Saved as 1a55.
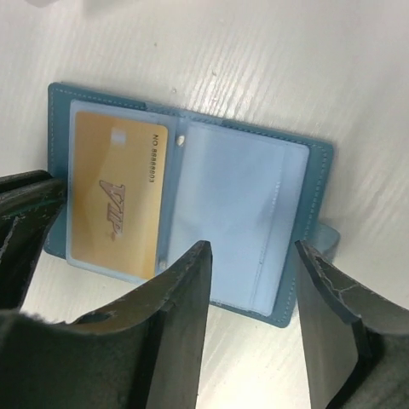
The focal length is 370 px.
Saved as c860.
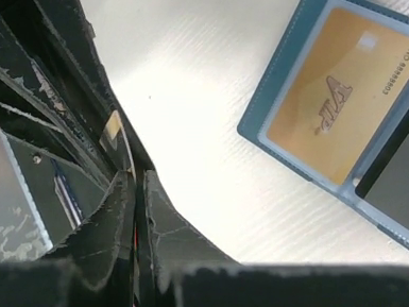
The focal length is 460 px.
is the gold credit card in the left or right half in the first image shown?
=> left
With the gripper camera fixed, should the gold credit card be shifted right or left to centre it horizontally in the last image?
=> left
